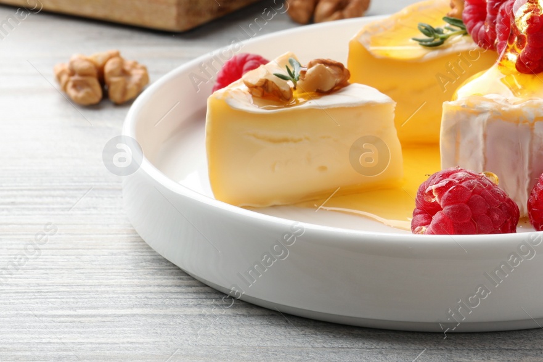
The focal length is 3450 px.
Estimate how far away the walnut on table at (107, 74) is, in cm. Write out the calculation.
Edge pixels: (55, 80), (149, 75)
Physical size ≈ 2.7 cm
Size in the image = √((149 − 55)² + (80 − 75)²) = 94 px
Distance from the camera = focal length × physical size / size in the image = 3450 × 2.7 / 94 = 99.1 cm
